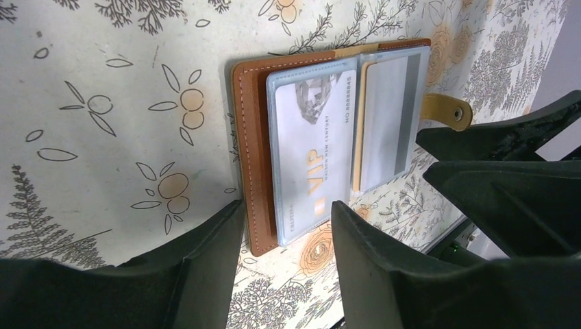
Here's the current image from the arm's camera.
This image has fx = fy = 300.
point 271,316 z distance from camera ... 0.205 m
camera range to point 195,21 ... 0.106 m
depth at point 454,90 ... 0.269 m
